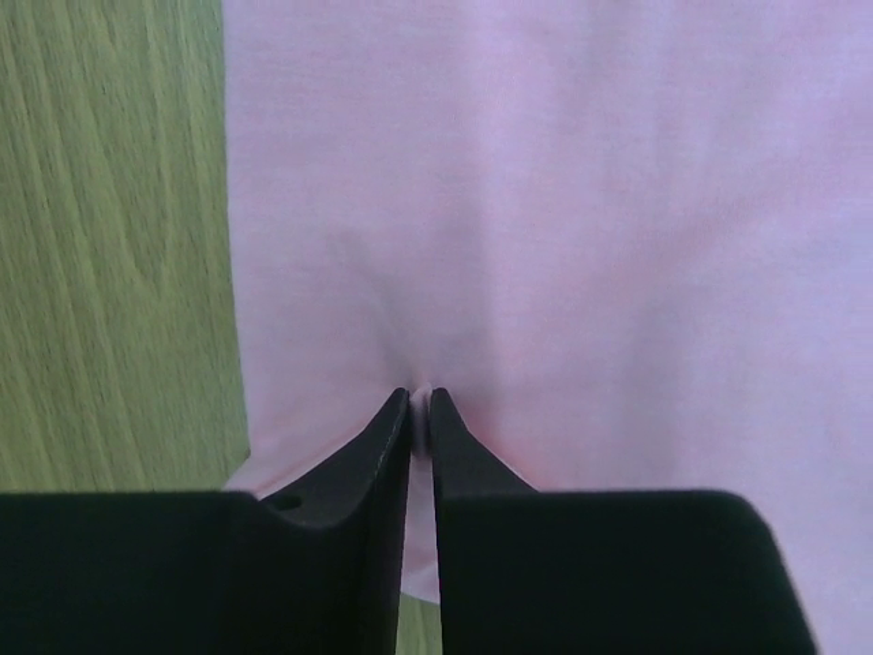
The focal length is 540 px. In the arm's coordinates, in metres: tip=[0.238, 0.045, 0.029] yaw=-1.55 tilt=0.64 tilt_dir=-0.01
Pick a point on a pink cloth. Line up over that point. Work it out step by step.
Pink cloth: at (587, 217)
Spot straight below the gripper: (420, 388)
Offset right in the picture ≈ 0.046 m
Offset up in the picture ≈ 0.049 m
Picture right, in the arm's axes = (cos(yaw), sin(yaw)) = (cos(-1.55), sin(-1.55)) = (0.021, -1.000)
Picture up, in the arm's axes = (-sin(yaw), cos(yaw)) = (1.000, 0.021)
Move = offset right × picture right + offset up × picture up = 0.046 × (0.021, -1.000) + 0.049 × (1.000, 0.021) = (0.050, -0.045) m
Target = tip + move = (0.238, 0.045) + (0.050, -0.045) = (0.288, 0.000) m
Distance to move = √(0.050² + (-0.045)²) = 0.067 m
Lined up already (within 0.02 m)? 0.067 ≥ 0.02, so no
